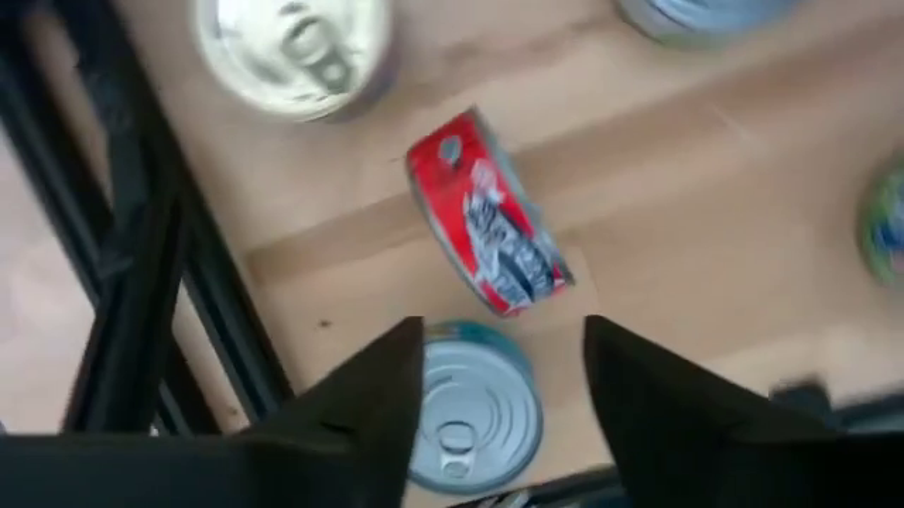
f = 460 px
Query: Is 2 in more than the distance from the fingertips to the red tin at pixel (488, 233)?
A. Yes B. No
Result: B. No
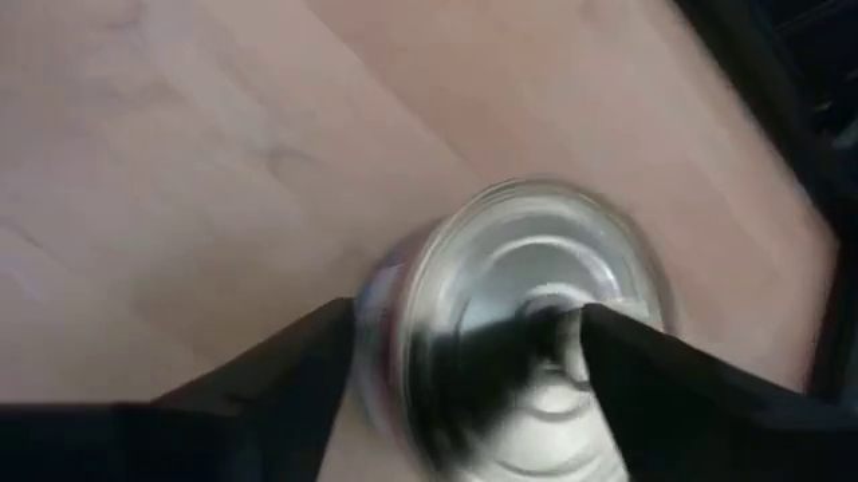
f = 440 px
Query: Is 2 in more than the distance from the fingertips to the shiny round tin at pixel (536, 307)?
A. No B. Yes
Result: B. Yes
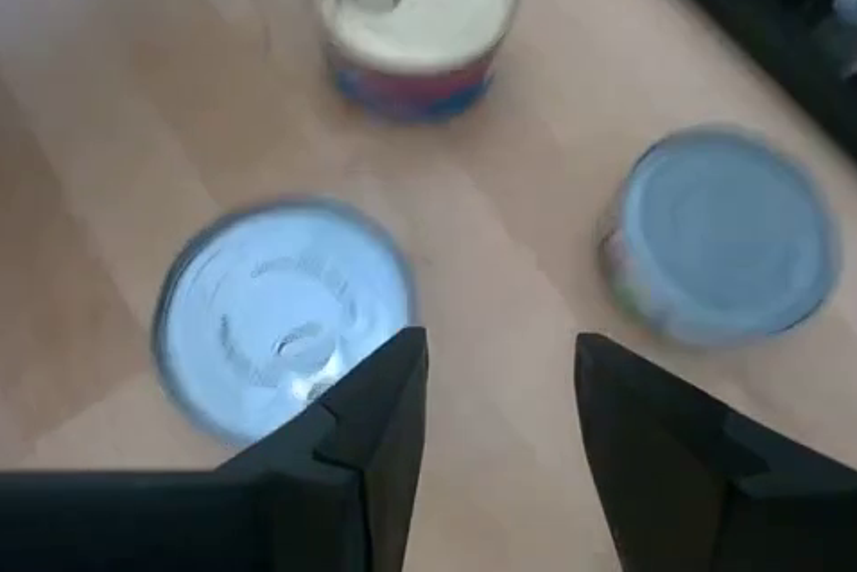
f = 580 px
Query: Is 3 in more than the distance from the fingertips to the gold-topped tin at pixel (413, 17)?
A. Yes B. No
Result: B. No
